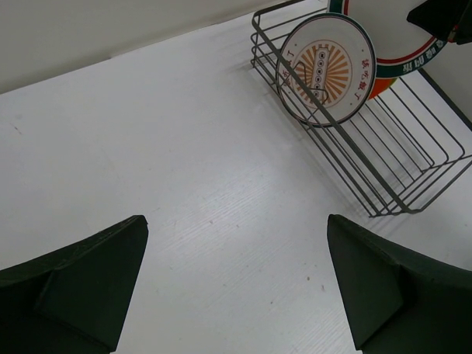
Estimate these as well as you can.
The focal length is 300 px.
**Question:** From where this photo was taken, how far away is the plate at pixel x=327, y=50? In centimeters, please.
**Answer:** 49.2

**Question:** Determine the left-right offset of the plate at pixel x=327, y=50 from the fingertips. In centimeters, please.
**Answer:** 13.9 right

